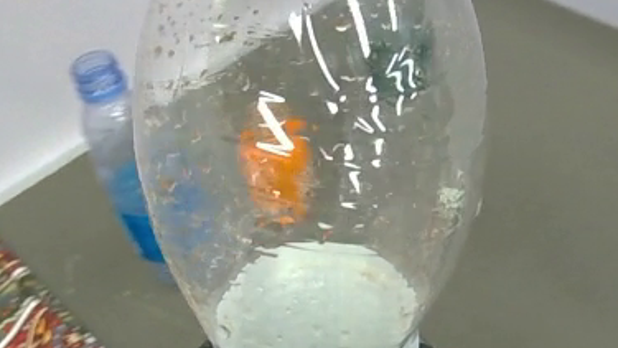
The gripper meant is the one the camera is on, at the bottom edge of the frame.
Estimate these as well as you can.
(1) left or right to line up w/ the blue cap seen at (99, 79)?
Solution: Looks like left.
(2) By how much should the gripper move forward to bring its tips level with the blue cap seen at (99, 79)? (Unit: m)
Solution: Something like 0.272 m.
